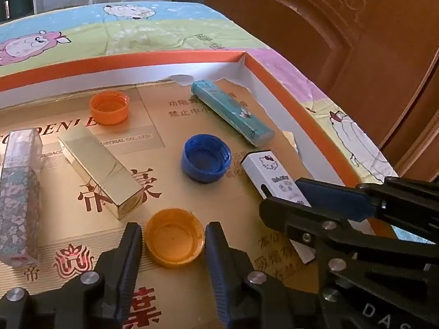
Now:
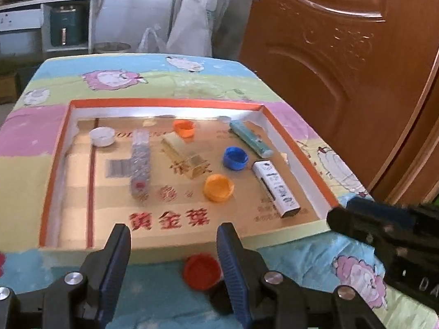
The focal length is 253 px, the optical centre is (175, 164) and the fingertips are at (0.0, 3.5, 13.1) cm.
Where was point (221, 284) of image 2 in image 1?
out of view
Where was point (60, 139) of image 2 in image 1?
out of view
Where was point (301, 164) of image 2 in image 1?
[317, 149]
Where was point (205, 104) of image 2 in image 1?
[151, 60]
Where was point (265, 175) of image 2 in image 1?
[271, 182]
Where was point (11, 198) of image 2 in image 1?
out of view
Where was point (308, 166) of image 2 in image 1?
[329, 151]
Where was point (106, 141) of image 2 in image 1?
out of view
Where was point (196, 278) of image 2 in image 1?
out of view
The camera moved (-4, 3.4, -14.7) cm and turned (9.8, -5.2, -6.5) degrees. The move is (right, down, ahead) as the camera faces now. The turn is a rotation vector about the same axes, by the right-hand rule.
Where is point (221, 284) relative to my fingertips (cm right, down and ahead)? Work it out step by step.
Same point in image 1: out of view, so can't triangulate
Depth by eye ≈ 18.0 cm
Right of the camera ≈ 3.6 cm
Down from the camera ≈ 9.4 cm
From the fingertips = (right, down, depth) − fingertips = (3.6, 9.4, 18.0) − (0.0, 3.5, 13.1) = (3.6, 5.9, 4.9) cm
Is that point where the fingertips would close? no
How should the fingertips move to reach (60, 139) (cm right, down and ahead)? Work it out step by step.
Same point in image 1: out of view, so can't triangulate
Depth by eye ≈ 25.9 cm
Right of the camera ≈ -12.9 cm
Down from the camera ≈ -2.8 cm
From the fingertips = (right, down, depth) − fingertips = (-12.9, -2.8, 25.9) − (0.0, 3.5, 13.1) = (-12.9, -6.3, 12.8) cm
Is that point where the fingertips would close? no
